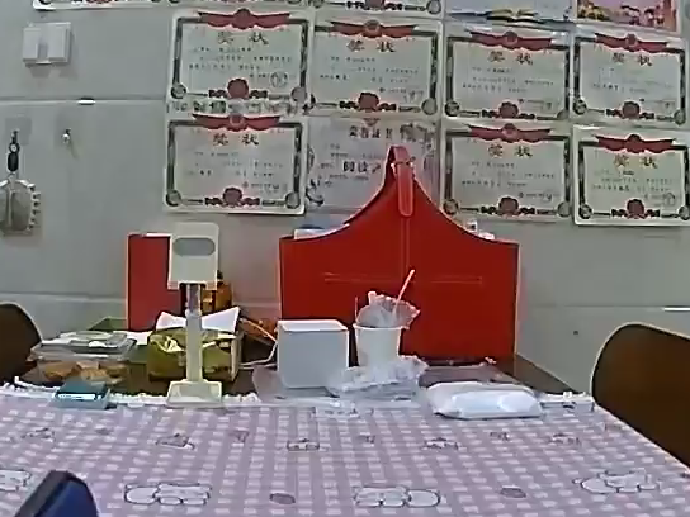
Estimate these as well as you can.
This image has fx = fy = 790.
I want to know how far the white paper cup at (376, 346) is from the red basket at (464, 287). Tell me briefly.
Approximately 262 mm.
